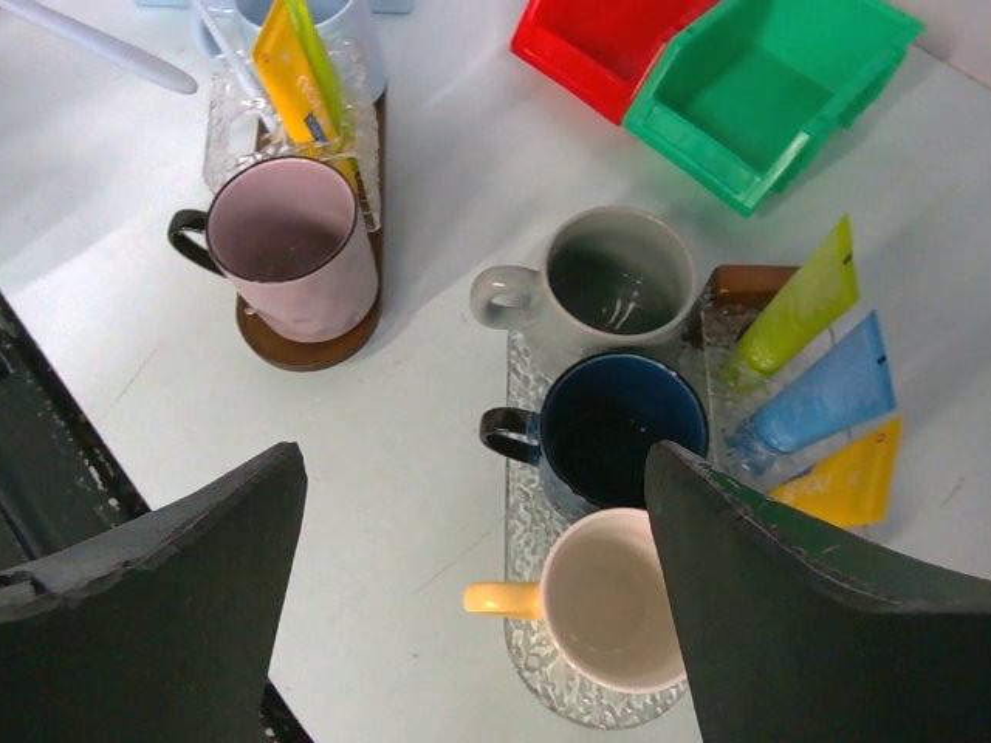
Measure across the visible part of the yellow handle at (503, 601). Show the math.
Physical span ≈ 3.7 cm
Opposite edges: (463, 601), (539, 601)
Span in the image = 539 - 463 = 76 px
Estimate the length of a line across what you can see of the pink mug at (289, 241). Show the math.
Physical span ≈ 9.2 cm
Opposite edges: (243, 297), (343, 177)
Span in the image = sqrt((343 - 243)^2 + (297 - 177)^2) = 156 px
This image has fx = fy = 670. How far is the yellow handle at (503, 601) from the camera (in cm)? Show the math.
Distance from the camera = focal length * physical span / span in the image = 670 * 3.7 / 76 = 32.6 cm
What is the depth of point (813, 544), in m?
0.087
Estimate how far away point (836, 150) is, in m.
0.515
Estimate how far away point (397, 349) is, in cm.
46.6
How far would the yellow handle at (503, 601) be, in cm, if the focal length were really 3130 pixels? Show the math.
Distance from the camera = focal length * physical span / span in the image = 3130 * 3.7 / 76 = 152.4 cm
